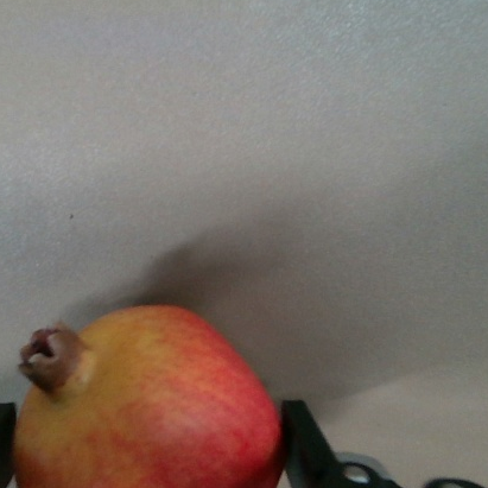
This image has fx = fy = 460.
Q: What's the z-distance of the pomegranate at [150, 422] from the camera (cm)? Roughly is fine. Say it as you would aloud.
A: eleven centimetres
